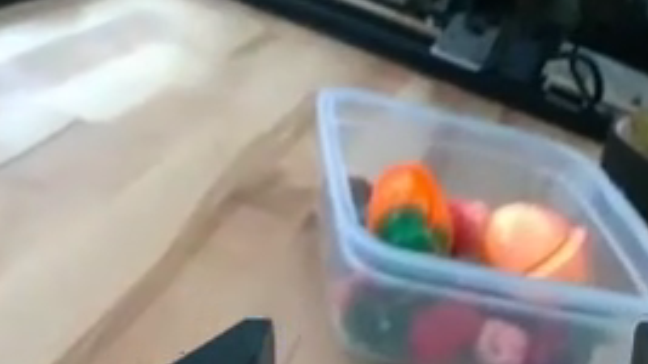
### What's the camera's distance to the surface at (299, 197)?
Roughly 46.1 cm.

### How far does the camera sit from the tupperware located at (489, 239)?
Roughly 37.8 cm.

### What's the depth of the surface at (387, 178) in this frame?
Roughly 38.0 cm.

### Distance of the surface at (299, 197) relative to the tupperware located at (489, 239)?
Roughly 12.7 cm.

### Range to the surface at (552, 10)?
Roughly 50.6 cm.

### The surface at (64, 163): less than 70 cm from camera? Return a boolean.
True

